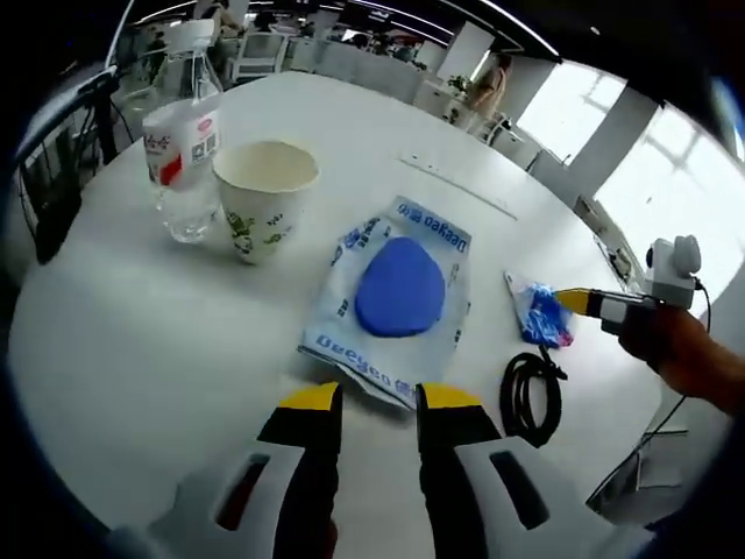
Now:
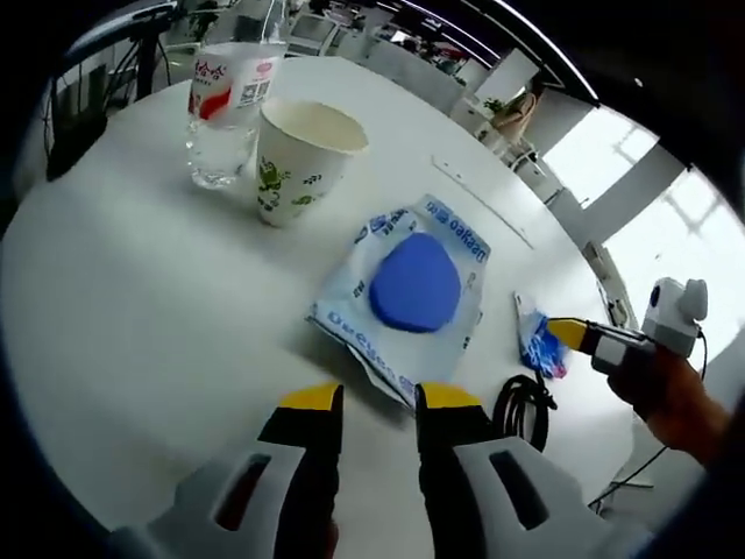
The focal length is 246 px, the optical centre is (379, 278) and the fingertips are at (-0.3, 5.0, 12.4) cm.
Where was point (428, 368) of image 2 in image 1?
[423, 368]
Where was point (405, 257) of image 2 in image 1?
[384, 266]
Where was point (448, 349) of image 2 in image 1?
[440, 347]
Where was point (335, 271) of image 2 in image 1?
[317, 296]
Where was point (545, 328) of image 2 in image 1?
[543, 300]
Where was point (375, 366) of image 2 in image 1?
[369, 378]
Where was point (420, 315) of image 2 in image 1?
[407, 318]
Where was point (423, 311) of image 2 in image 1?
[409, 315]
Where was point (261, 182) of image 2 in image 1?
[232, 230]
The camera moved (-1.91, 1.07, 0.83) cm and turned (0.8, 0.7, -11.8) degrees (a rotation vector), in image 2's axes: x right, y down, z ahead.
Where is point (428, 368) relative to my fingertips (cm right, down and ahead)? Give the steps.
Match in image 1: (423, 368)
Lens distortion: small
Without the rotation = (423, 368) rotated by (-0.8, -0.7, 11.8) degrees = (400, 379)
Shift in x = 400 - 428 = -28 px
Pixels from centre = 400 - 379 = 21 px
Depth = (focal length * move right - pixels from centre * move ahead) / shift = (246 * (-1.91) - 21 * 0.83) / (-28) = (-469.86 - 17.43) / (-28) = -487.29 / (-28) = 17.4 cm
Right of the camera: about 3.7 cm
Down from the camera: about 6.8 cm
From the fingertips = (right, down, depth) - fingertips = (3.7, 6.8, 17.4) - (-0.3, 5.0, 12.4) = (4.0, 1.8, 5.0) cm
Is that point where the fingertips would close? no
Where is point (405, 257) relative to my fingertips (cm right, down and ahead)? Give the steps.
Match in image 1: (384, 266)
Lens distortion: small
Without the rotation = (384, 266) rotated by (-0.8, -0.7, 11.8) degrees = (383, 270)
Shift in x = 383 - 405 = -22 px
Pixels from centre = 383 - 379 = 4 px
Depth = (focal length * move right - pixels from centre * move ahead) / shift = (246 * (-1.91) - 4 * 0.83) / (-22) = (-469.86 - 3.32) / (-22) = -473.18 / (-22) = 21.5 cm
Right of the camera = (x - centre x) * depth / focal length = (405 - 379) * 21.5 / 246 = 2.3 cm
Down from the camera = (y - centre y) * depth / focal length = (257 - 278) * 21.5 / 246 = -1.8 cm
From the fingertips = (right, down, depth) - fingertips = (2.3, -1.8, 21.5) - (-0.3, 5.0, 12.4) = (2.6, -6.8, 9.1) cm
Is that point where the fingertips would close? no
